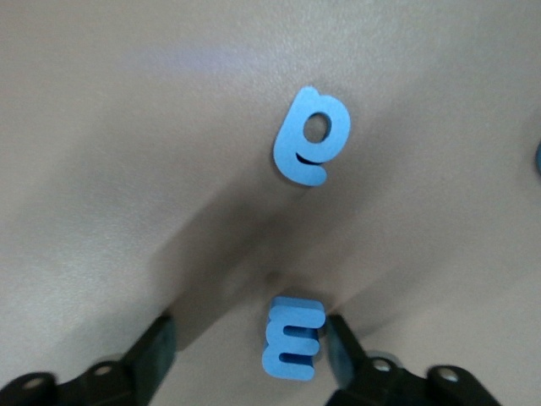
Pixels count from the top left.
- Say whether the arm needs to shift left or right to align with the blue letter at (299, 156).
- right
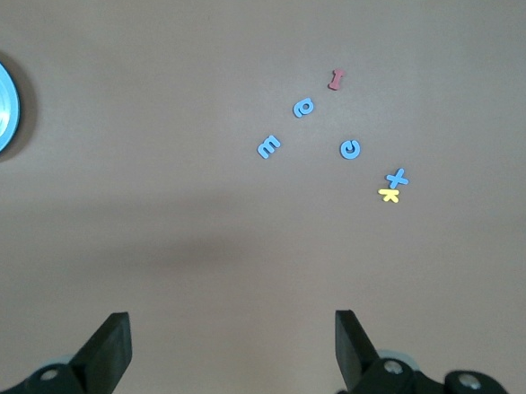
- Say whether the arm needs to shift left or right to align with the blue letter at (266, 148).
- right
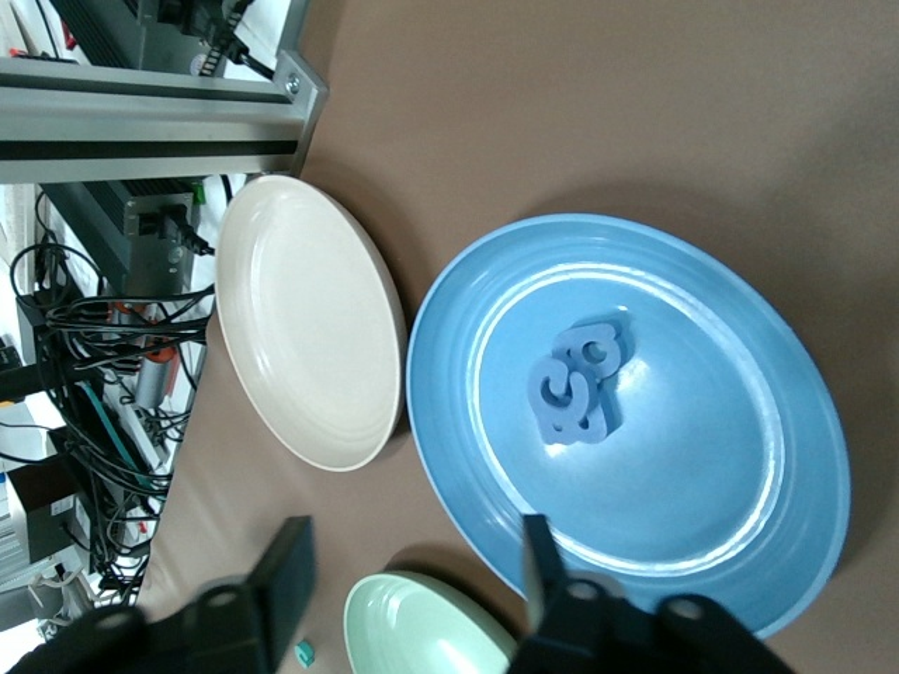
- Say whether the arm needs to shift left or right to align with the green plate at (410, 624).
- left
